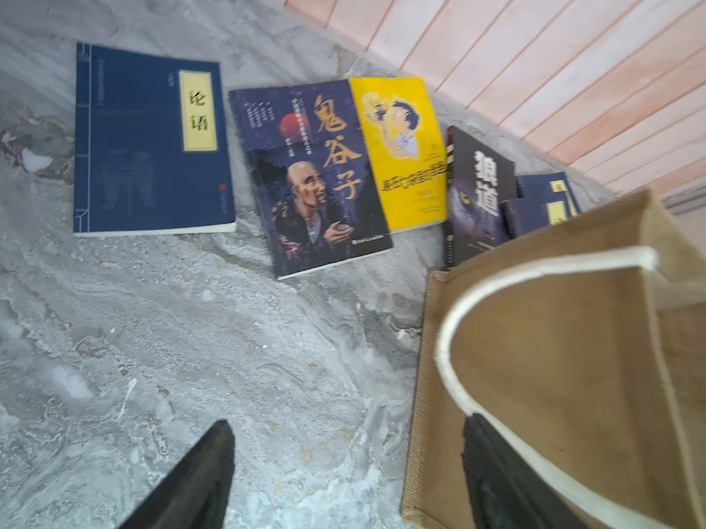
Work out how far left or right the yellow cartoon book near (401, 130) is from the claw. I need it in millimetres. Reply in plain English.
The horizontal offset in the image from the tool tip to the yellow cartoon book near (401, 130) is 72mm right.

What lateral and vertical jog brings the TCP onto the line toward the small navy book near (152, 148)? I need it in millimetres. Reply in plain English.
To aim the arm at the small navy book near (152, 148), jog it 189mm left and 25mm up.

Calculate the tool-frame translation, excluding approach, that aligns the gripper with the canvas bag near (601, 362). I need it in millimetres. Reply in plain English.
To line the gripper up with the canvas bag near (601, 362) in its own frame, it should move 169mm right and 76mm down.

